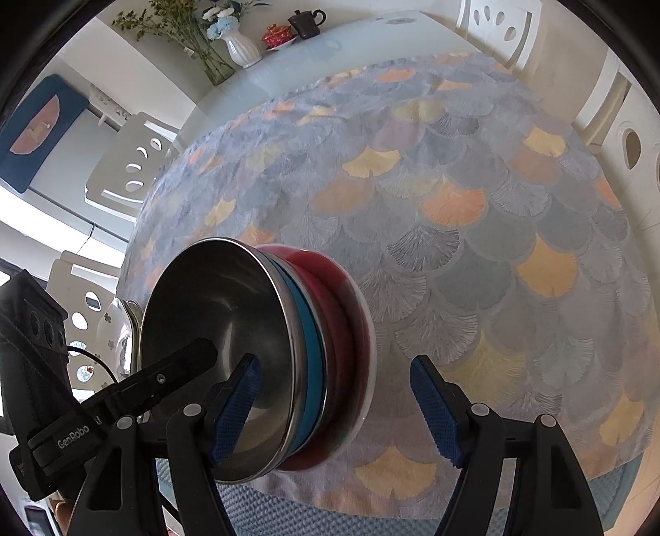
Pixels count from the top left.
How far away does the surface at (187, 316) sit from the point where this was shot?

14.4 cm

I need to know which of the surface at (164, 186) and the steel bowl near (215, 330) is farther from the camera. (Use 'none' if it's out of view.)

the surface at (164, 186)

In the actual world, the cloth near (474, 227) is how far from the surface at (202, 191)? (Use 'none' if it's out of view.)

36.1 cm

